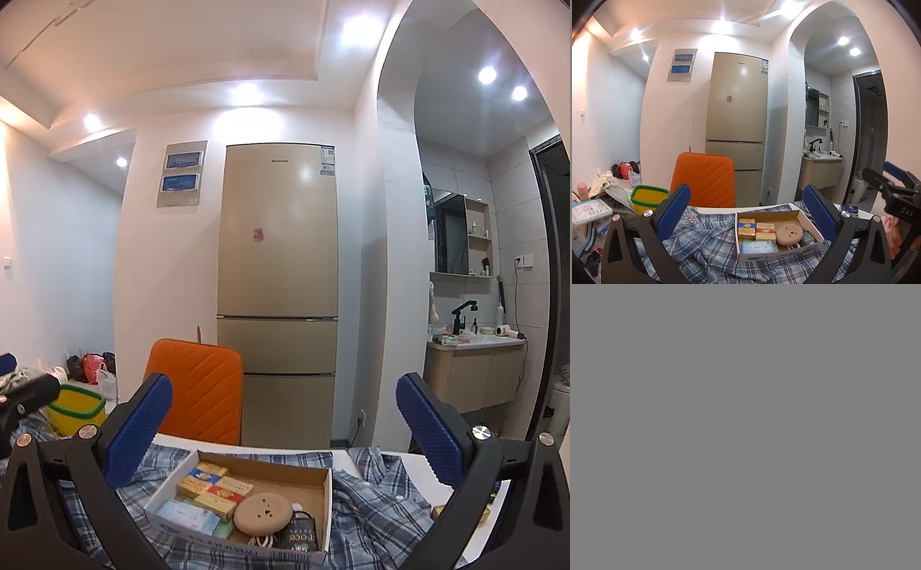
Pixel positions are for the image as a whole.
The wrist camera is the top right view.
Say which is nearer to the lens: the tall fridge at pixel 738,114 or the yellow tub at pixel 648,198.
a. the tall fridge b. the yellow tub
b
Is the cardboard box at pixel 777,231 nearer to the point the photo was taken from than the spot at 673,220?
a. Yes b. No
b
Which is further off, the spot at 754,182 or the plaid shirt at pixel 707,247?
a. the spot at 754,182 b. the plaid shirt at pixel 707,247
a
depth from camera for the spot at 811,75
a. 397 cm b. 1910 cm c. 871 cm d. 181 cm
d
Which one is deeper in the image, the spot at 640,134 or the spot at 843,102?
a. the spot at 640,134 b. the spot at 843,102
b
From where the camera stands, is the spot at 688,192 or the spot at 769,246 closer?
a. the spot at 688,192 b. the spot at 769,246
a
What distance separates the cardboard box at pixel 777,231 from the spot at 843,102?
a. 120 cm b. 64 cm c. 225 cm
c
